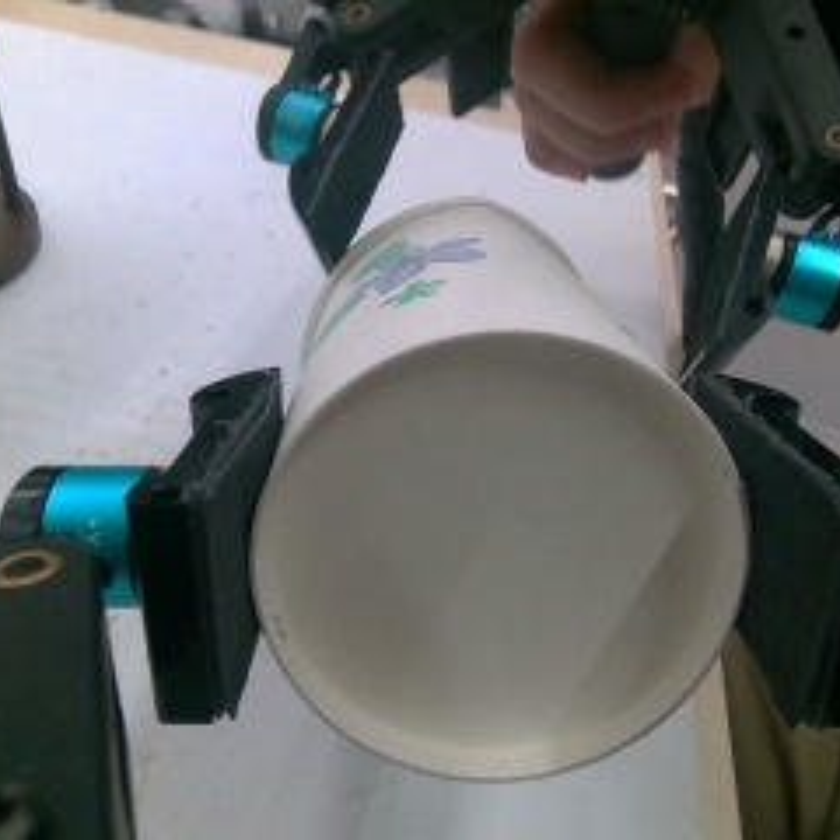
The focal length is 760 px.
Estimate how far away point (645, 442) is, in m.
0.079
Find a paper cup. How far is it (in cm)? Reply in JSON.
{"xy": [502, 537], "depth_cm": 8.1}
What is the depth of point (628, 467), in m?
0.079
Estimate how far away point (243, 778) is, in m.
0.185
